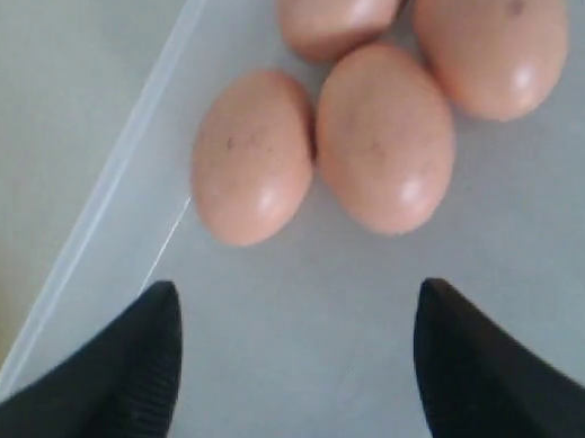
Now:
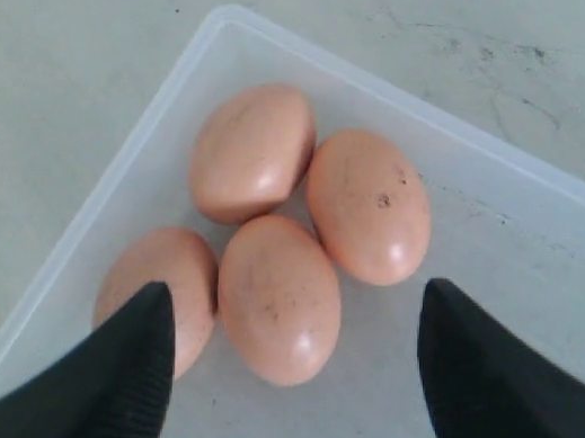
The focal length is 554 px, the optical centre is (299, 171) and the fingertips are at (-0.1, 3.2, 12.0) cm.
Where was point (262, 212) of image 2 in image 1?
[362, 41]
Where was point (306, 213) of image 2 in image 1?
[413, 37]
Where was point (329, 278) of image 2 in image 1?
[441, 112]
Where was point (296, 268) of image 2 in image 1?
[401, 105]
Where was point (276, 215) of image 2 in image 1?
[379, 44]
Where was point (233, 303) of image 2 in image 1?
[333, 147]
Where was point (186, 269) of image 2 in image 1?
[281, 115]
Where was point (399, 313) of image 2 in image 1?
[519, 153]
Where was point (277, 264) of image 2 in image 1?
[380, 102]
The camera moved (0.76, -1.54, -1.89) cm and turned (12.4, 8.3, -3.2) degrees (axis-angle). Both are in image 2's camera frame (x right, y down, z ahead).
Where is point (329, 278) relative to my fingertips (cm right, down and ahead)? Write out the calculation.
Match in image 1: (441, 112)
Lens distortion: small
Corrected for the turn = (441, 112) rotated by (-12.4, -8.3, 3.2) degrees = (358, 238)
Shift in y = 238 - 278 = -40 px
Pixels from centre = 238 - 171 = 67 px
Depth = (focal length × move down - pixels from centre × move ahead) / shift = (554 × (-1.54) - 67 × (-1.89)) / (-40) = (-853.16 - (-126.63)) / (-40) = -726.53 / (-40) = 18.2 cm
Right of the camera = (x - centre x) × depth / focal length = (329 - 299) × 18.2 / 554 = 1.0 cm
Down from the camera = (y - centre y) × depth / focal length = (278 - 171) × 18.2 / 554 = 3.5 cm
Offset = (right, down, depth) - fingertips = (1.0, 3.5, 18.2) - (-0.1, 3.2, 12.0) = (1.1, 0.3, 6.2) cm
Between the fingers? no
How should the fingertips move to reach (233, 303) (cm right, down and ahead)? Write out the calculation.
Match in image 1: (333, 147)
Lens distortion: small
Corrected for the turn = (333, 147) rotated by (-12.4, -8.3, 3.2) degrees = (250, 268)
Shift in y = 268 - 303 = -35 px
Pixels from centre = 268 - 171 = 97 px
Depth = (focal length × move down - pixels from centre × move ahead) / shift = (554 × (-1.54) - 97 × (-1.89)) / (-35) = (-853.16 - (-183.33)) / (-35) = -669.83 / (-35) = 19.1 cm
Right of the camera = (x - centre x) × depth / focal length = (233 - 299) × 19.1 / 554 = -2.3 cm
Down from the camera = (y - centre y) × depth / focal length = (303 - 171) × 19.1 / 554 = 4.6 cm
Offset = (right, down, depth) - fingertips = (-2.3, 4.6, 19.1) - (-0.1, 3.2, 12.0) = (-2.2, 1.4, 7.1) cm
Between the fingers? no
